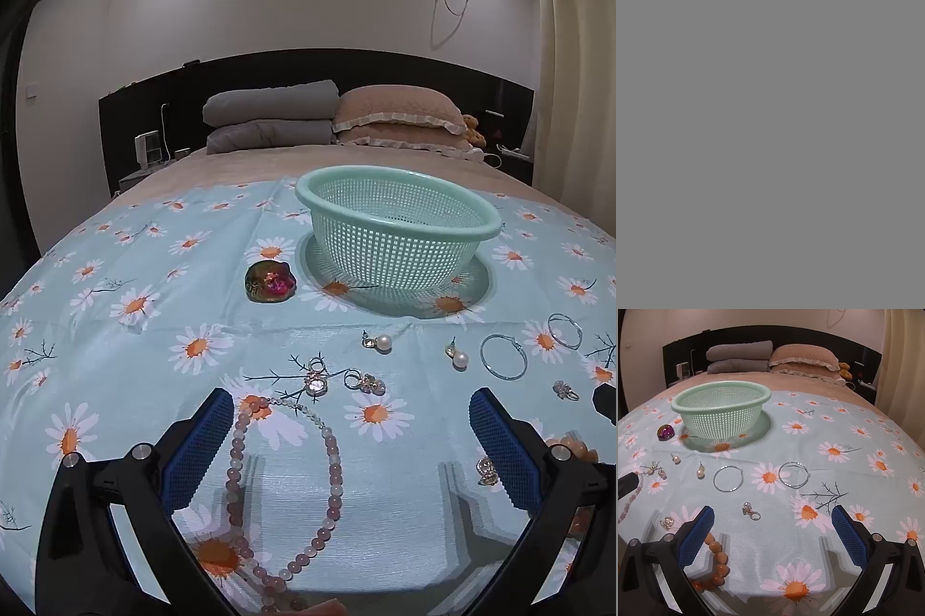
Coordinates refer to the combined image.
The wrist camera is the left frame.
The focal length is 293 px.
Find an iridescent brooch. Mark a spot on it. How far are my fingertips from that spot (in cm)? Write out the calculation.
Where the fingertips would meet: pixel (349, 385), depth ≈ 13.1 cm
Iridescent brooch: pixel (271, 280), depth ≈ 24.2 cm
Forward = object depth − fingertip depth = 24.2 − 13.1 = 11.1 cm
Right of the fingertips ≈ -6.7 cm
Down from the fingertips ≈ -5.9 cm
Distance = √(forward² + right² + down²) = √(11.1² + (-6.7)² + (-5.9)²) = 14.2 cm
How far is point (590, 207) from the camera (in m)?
1.003
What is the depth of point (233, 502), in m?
0.116
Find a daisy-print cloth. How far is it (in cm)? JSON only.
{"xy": [114, 265], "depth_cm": 29.0}
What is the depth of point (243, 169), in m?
0.729
